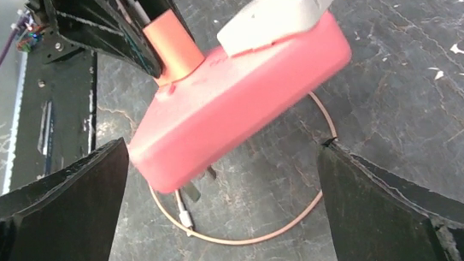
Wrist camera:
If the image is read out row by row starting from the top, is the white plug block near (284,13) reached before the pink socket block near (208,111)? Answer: Yes
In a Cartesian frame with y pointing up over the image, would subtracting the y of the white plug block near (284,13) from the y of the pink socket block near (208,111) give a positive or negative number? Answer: Negative
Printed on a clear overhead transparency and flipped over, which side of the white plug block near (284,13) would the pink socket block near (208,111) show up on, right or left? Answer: Right
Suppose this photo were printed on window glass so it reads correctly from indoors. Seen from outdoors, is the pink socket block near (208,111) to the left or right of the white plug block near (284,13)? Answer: Right
